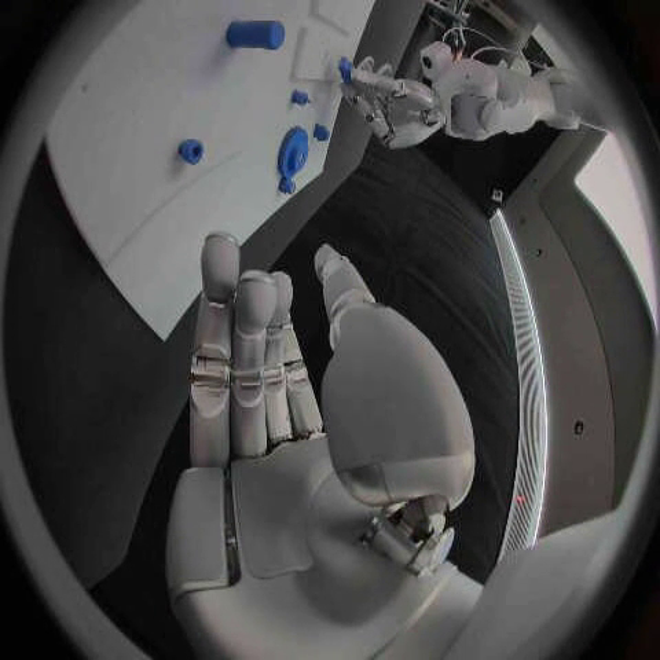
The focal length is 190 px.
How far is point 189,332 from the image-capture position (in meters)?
0.21

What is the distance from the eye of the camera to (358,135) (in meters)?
0.44

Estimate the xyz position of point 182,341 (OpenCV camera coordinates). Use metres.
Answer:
(-0.189, 0.012, 0.204)

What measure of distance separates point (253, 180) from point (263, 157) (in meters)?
0.03

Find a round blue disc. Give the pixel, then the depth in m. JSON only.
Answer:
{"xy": [292, 150], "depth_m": 0.193}

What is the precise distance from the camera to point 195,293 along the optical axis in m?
0.18

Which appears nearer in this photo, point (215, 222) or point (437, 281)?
point (215, 222)

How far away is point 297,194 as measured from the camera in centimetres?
32.3

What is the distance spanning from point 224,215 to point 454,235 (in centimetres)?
186.1

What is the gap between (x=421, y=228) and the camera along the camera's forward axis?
1.20 m

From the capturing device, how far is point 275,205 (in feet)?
0.85

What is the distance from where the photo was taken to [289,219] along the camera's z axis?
0.35 meters

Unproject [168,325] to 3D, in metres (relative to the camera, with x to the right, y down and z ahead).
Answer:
(-0.168, -0.004, 0.158)

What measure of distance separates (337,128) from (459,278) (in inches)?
51.17

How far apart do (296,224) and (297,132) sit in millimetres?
224

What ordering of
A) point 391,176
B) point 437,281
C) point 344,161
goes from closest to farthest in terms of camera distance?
point 344,161, point 437,281, point 391,176

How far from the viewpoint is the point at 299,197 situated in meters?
0.34

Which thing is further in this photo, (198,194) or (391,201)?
(391,201)
